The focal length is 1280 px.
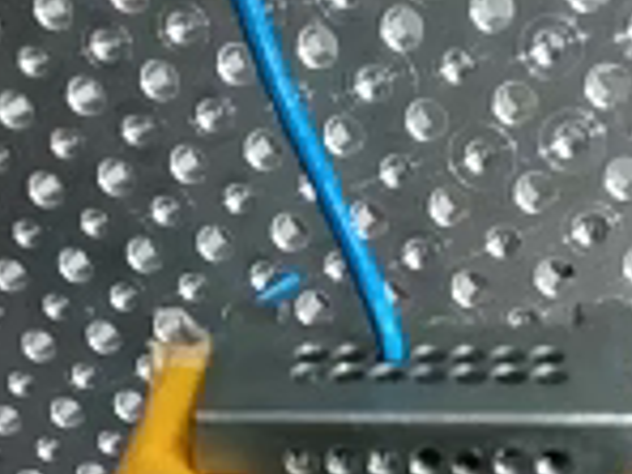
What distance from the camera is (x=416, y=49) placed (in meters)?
0.27

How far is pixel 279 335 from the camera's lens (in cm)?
13.4

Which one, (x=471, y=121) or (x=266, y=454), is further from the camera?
(x=471, y=121)

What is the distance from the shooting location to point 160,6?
283mm

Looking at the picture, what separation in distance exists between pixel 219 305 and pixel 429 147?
6.7 centimetres

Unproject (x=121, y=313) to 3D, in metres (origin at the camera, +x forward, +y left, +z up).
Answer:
(0.316, 0.047, -0.019)

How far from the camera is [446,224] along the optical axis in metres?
0.28

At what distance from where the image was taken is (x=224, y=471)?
124 millimetres

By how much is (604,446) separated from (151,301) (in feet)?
0.67

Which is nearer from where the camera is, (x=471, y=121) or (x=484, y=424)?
(x=484, y=424)

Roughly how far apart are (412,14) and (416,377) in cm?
15.1

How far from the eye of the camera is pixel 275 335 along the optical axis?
0.440 ft

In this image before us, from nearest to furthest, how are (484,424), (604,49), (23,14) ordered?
(484,424) → (604,49) → (23,14)

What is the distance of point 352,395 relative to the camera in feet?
0.40

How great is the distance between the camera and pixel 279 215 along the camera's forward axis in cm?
29.1

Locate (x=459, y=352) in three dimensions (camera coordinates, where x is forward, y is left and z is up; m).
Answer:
(0.129, -0.014, -0.012)

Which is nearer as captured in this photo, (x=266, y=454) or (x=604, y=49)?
(x=266, y=454)

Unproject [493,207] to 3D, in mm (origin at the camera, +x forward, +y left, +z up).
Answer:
(272, -38, 6)

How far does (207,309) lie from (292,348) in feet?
0.58

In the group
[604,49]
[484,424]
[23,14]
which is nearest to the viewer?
[484,424]

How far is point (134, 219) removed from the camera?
0.30 meters

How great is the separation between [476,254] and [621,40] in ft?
0.18

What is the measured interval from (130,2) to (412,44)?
64 mm
